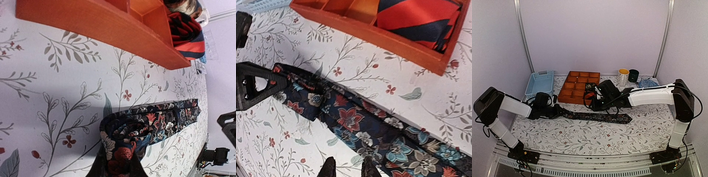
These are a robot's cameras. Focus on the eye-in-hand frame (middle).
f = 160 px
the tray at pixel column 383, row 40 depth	17.7 centimetres
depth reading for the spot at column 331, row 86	22.7 centimetres
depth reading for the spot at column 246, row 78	19.0 centimetres
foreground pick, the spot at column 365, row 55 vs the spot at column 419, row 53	the spot at column 419, row 53
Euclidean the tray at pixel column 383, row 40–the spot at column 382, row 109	8.3 centimetres
